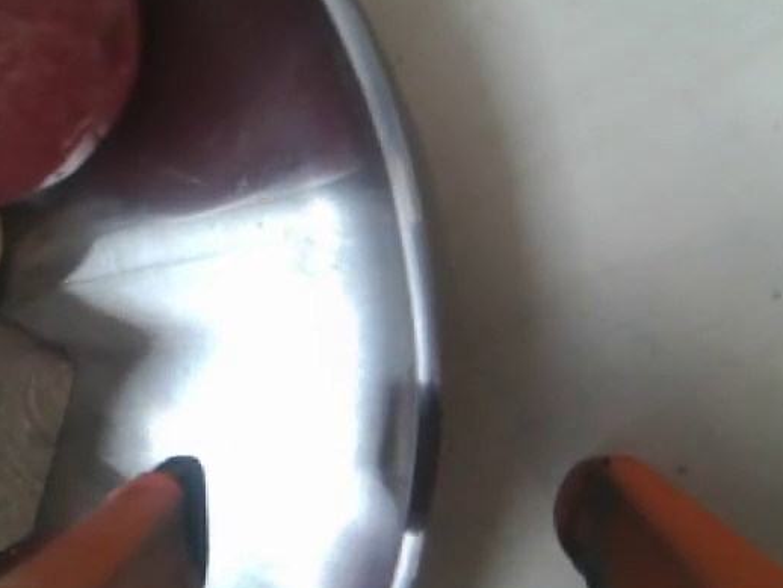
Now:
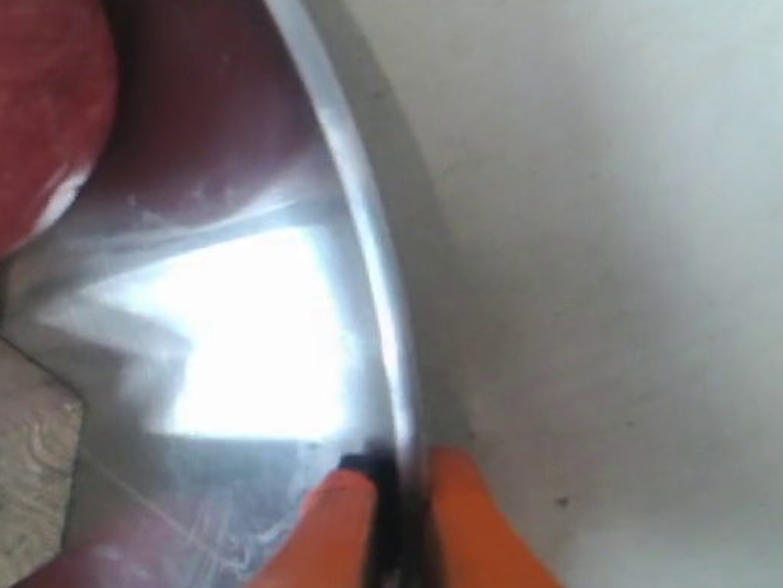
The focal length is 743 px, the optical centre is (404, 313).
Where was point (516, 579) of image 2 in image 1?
on the gripper
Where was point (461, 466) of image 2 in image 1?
on the gripper
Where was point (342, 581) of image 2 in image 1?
on the gripper
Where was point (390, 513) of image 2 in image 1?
moved
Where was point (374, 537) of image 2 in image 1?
on the gripper
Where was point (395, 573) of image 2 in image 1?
moved
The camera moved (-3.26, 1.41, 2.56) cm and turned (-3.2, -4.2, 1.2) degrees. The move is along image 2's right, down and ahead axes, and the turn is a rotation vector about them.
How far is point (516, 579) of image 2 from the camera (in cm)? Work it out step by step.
In image 1: it moves with the camera, so can't triangulate
Depth ≈ 8.1 cm
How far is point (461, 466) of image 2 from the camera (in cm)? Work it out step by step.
In image 1: it moves with the camera, so can't triangulate
Depth ≈ 11.1 cm
